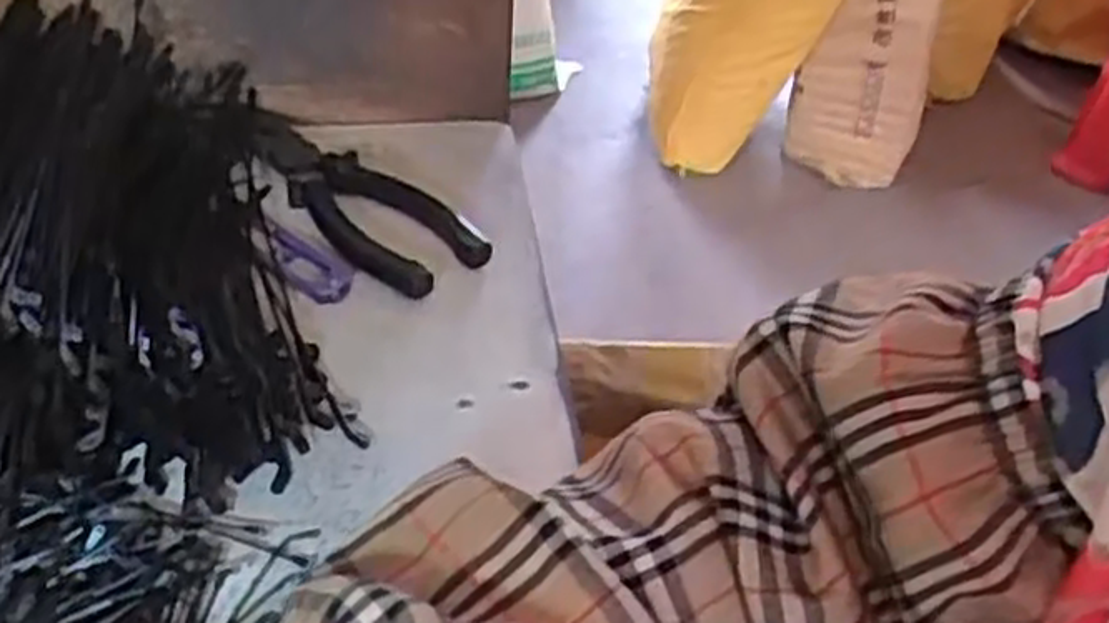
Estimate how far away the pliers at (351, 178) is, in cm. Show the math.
Edges: (255, 120), (490, 258)
Real size across the line of sight ≈ 13.1 cm
Size in the image = √((490 − 255)² + (258 − 120)²) = 273 px
Focal length ≈ 1180 px
Depth = focal length × real size ÷ size in the image = 1180 × 13.1 ÷ 273 = 56.6 cm
